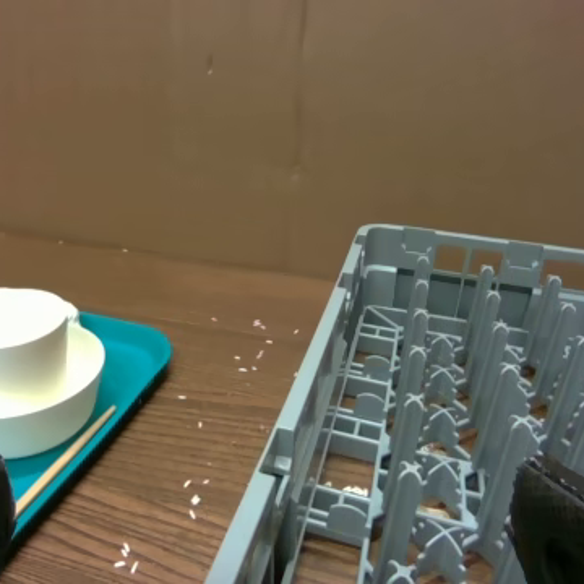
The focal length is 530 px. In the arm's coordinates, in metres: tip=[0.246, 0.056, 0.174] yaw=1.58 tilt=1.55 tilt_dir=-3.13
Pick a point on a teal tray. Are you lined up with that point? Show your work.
Teal tray: pixel (137, 343)
Where the gripper would land, going straight down: below the image
Offset right in the image ≈ -0.106 m
Offset up in the image ≈ 0.337 m
Image right, in the arm's axes = (cos(yaw), sin(yaw)) = (cos(1.58), sin(1.58)) = (-0.009, 1.000)
Image up, in the arm's axes = (-sin(yaw), cos(yaw)) = (-1.000, -0.009)
Move = offset right × image right + offset up × image up = -0.106 × (-0.009, 1.000) + 0.337 × (-1.000, -0.009) = (-0.336, -0.109) m
New position = tip + move = (0.246, 0.056) + (-0.336, -0.109) = (-0.090, -0.053) m
Distance to move = √((-0.336)² + (-0.109)²) = 0.353 m
Lined up (within 0.02 m)? 0.353 ≥ 0.02, so no
